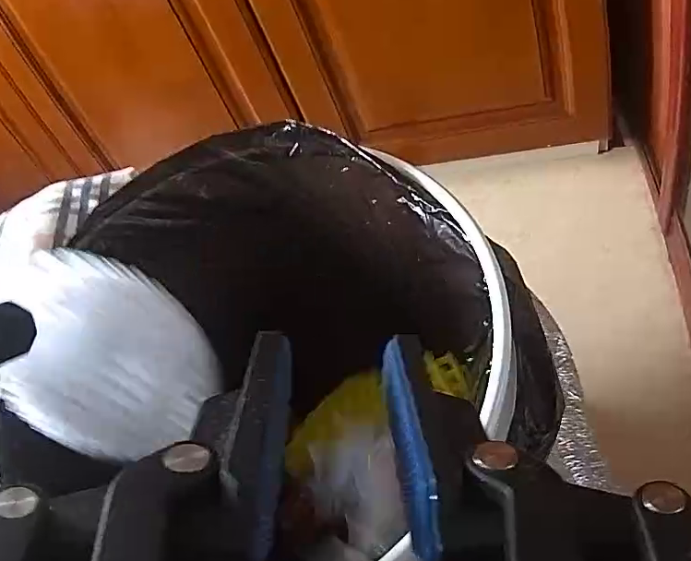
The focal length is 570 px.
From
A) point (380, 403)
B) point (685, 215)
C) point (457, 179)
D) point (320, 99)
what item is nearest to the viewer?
point (380, 403)

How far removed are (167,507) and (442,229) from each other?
151mm

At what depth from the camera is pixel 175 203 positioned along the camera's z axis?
24.5 cm

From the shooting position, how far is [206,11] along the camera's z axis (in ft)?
2.22

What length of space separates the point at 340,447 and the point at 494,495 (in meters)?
0.18

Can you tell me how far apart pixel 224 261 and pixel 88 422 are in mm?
104

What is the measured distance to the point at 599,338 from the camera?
0.68 meters

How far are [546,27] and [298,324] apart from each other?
58.0 centimetres

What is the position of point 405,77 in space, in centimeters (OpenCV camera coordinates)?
(8.5, -27.9, 74.3)

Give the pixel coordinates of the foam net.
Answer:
(106, 359)

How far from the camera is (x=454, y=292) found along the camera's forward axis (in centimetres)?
22.4

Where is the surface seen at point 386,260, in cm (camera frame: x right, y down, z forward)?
(1.8, -0.9, 25.3)

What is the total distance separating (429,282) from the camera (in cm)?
24.2

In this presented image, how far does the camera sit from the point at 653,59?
0.63 m

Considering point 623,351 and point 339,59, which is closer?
point 623,351

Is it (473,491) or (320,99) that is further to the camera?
(320,99)

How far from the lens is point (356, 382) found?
274 millimetres

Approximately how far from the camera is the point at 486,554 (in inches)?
2.83
